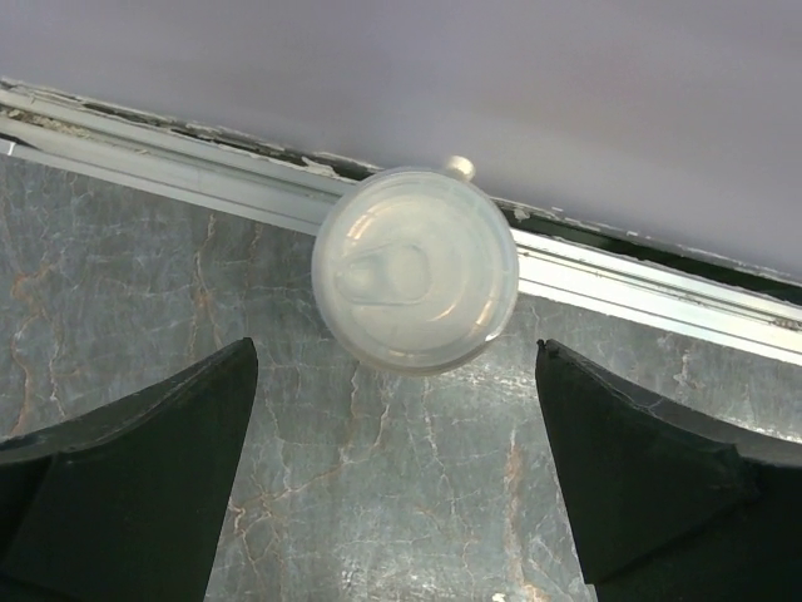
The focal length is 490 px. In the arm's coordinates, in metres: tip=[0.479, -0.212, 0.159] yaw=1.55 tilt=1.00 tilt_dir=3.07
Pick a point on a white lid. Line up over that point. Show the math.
White lid: at (416, 256)
Spot straight below the gripper: (394, 357)
Gap right in the image: about 0.007 m
Gap up in the image: about 0.031 m
Image right, in the arm's axes = (cos(yaw), sin(yaw)) = (cos(1.55), sin(1.55)) = (0.021, 1.000)
Image up, in the arm's axes = (-sin(yaw), cos(yaw)) = (-1.000, 0.021)
Move = gap right * image right + gap up * image up = 0.007 * (0.021, 1.000) + 0.031 * (-1.000, 0.021) = (-0.031, 0.008) m
Goal = tip + move = (0.479, -0.212) + (-0.031, 0.008) = (0.448, -0.204) m
Distance to move = sqrt((-0.031)^2 + 0.008^2) = 0.032 m
Already lined up (within 0.02 m)? 0.032 >= 0.02, so no
